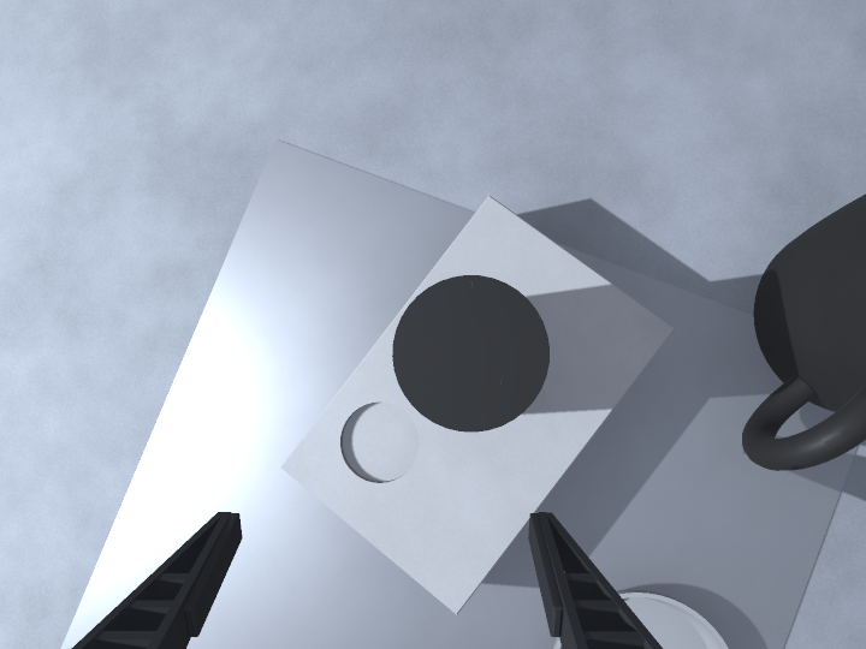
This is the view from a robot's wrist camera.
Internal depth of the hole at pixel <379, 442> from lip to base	0.3 centimeters
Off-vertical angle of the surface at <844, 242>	0 deg
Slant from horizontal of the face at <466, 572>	0 deg
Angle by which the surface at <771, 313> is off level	86 deg
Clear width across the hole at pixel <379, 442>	2.9 centimeters
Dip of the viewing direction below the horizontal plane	82 deg
